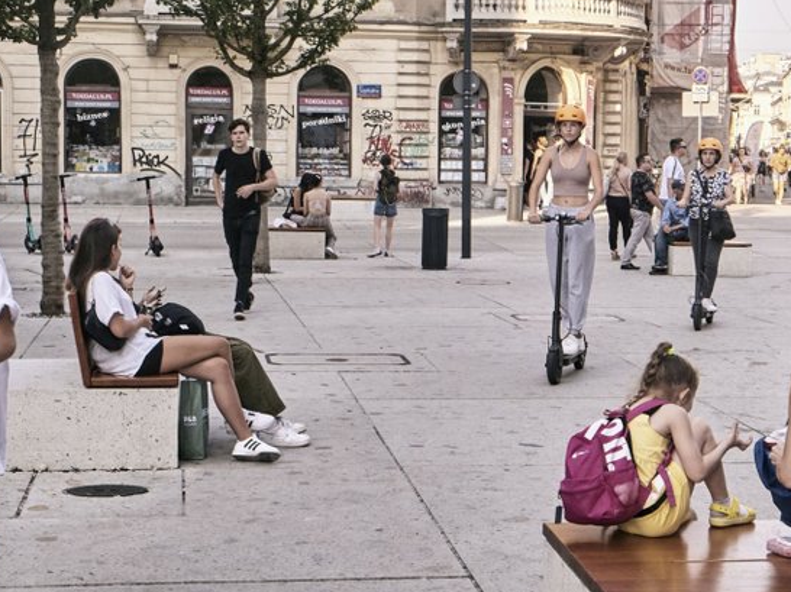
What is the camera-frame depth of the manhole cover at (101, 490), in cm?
683.2
